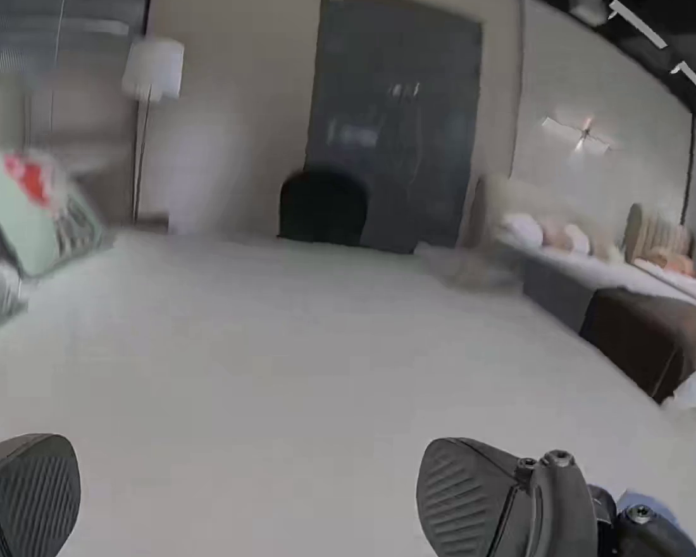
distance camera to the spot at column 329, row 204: 195.6 centimeters
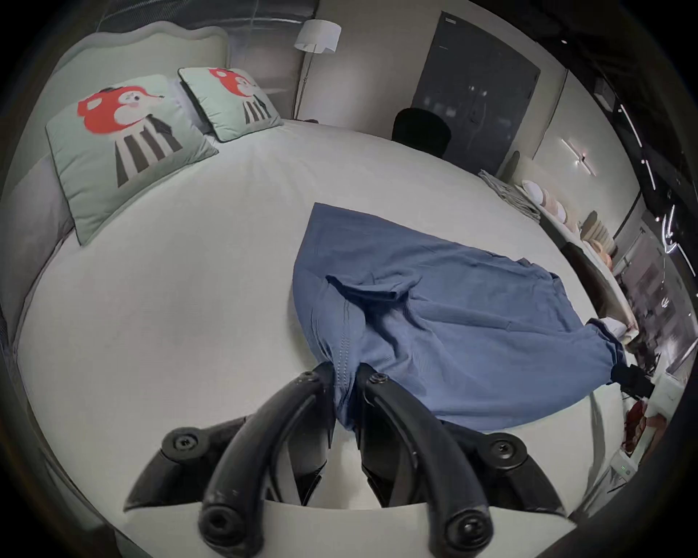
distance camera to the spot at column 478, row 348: 19.1 centimeters
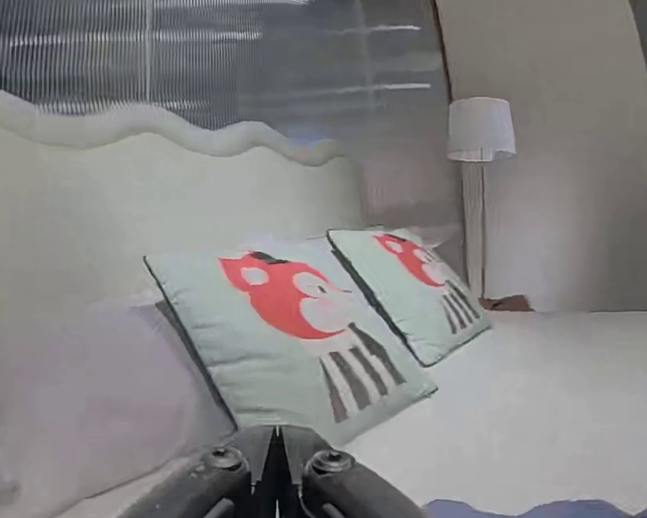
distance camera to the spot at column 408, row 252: 115.9 centimeters
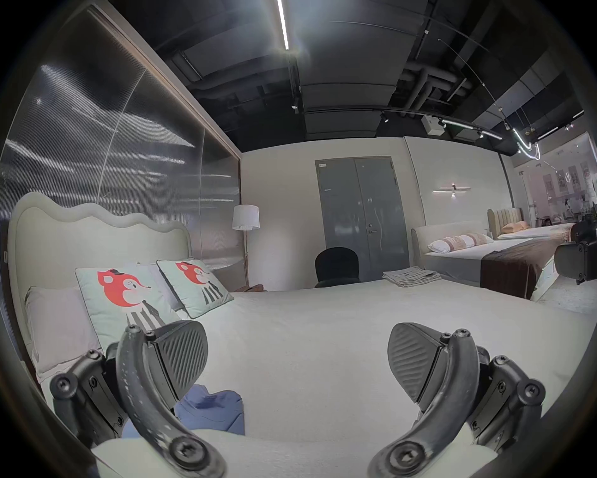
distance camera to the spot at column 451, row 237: 221.7 centimeters
